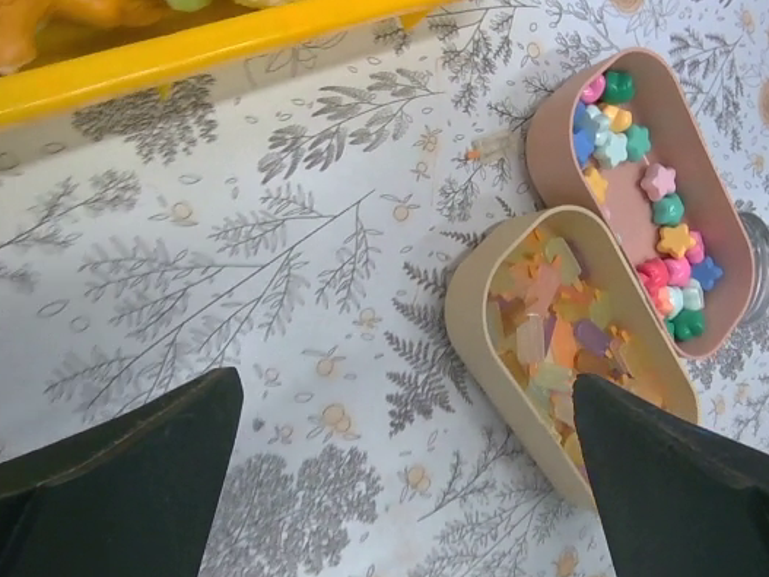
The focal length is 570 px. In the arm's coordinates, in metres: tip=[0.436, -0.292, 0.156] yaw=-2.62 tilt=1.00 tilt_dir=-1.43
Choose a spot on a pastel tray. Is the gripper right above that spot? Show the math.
Pastel tray: at (660, 108)
Where the gripper would land: (262, 357)
Gap right in the image ≈ 0.231 m
Gap up in the image ≈ 0.149 m
Image right, in the arm's axes = (cos(yaw), sin(yaw)) = (cos(-2.62), sin(-2.62)) = (-0.867, -0.498)
Image up, in the arm's axes = (-sin(yaw), cos(yaw)) = (0.498, -0.867)
Move = gap right × image right + gap up × image up = 0.231 × (-0.867, -0.498) + 0.149 × (0.498, -0.867) = (-0.126, -0.244) m
Goal = tip + move = (0.436, -0.292) + (-0.126, -0.244) = (0.310, -0.536) m
Distance to move = √((-0.126)² + (-0.244)²) = 0.275 m
Lined up (within 0.02 m)? 0.275 ≥ 0.02, so no
